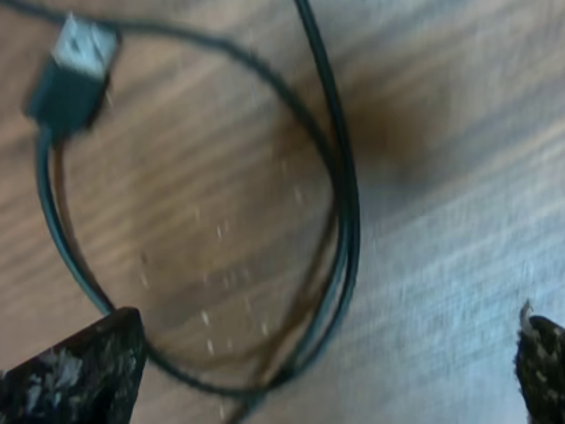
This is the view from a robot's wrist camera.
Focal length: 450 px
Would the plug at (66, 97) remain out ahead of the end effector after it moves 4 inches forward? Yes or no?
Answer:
no
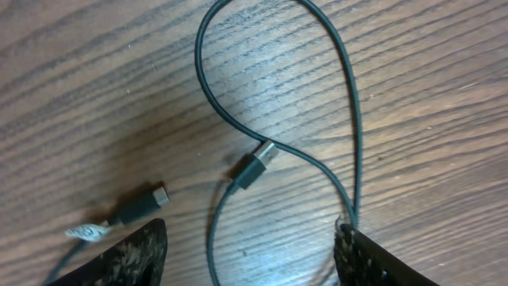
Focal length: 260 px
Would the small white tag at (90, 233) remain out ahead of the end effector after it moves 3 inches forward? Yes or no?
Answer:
no
